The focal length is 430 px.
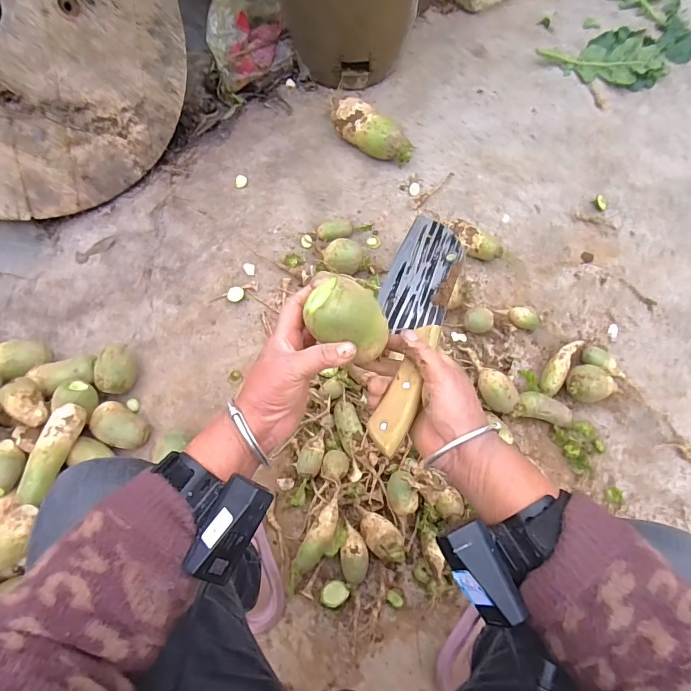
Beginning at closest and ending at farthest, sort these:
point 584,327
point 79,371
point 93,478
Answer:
point 93,478 < point 79,371 < point 584,327

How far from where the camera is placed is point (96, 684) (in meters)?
0.255

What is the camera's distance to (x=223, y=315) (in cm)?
89.2

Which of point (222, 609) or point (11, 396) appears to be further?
point (11, 396)

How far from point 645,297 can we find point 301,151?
84.8 centimetres

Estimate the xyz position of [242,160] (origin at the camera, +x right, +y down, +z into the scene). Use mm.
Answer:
(-252, -456, 1059)

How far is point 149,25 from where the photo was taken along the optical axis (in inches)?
37.09

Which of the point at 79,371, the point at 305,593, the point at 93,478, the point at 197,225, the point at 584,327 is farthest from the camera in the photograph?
the point at 197,225

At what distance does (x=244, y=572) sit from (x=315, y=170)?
86.7 centimetres

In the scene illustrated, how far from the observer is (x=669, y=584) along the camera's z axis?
263 millimetres

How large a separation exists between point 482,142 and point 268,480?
0.946m

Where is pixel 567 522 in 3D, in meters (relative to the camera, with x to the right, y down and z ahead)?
(0.146, 0.116, 0.283)

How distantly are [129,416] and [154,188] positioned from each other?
1.838 feet

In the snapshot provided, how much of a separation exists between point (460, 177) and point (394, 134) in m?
0.196

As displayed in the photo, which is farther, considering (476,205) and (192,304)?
(476,205)

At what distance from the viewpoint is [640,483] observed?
0.754m

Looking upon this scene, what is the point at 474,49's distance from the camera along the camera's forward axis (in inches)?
49.95

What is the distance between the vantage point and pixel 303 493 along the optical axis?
29.64 inches

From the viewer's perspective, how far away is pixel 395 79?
3.856 feet

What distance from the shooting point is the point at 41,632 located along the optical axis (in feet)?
0.828

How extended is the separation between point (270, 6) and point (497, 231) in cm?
86.8

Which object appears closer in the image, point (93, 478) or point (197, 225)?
point (93, 478)

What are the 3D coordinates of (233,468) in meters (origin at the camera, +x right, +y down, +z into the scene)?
(-0.086, 0.094, 0.331)
